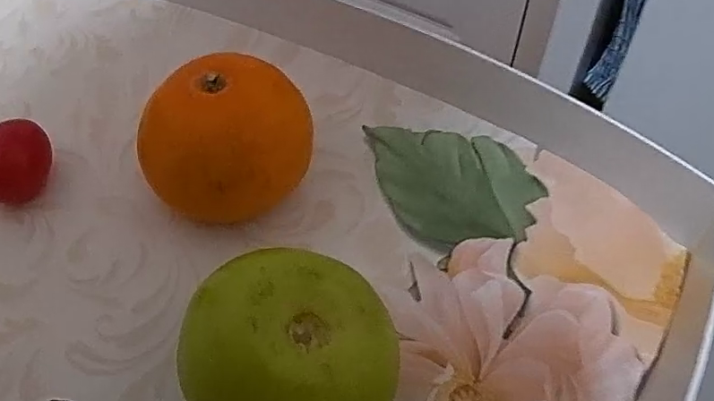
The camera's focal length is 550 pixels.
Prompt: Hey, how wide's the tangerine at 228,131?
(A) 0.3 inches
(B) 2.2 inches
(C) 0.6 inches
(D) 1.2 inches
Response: (B) 2.2 inches

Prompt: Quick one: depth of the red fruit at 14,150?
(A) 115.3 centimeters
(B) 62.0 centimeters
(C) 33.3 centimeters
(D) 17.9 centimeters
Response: (D) 17.9 centimeters

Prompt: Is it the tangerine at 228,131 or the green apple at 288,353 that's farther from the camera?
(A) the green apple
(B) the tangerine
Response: (B) the tangerine

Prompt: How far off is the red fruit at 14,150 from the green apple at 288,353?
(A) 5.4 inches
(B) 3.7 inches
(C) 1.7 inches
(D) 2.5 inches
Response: (A) 5.4 inches

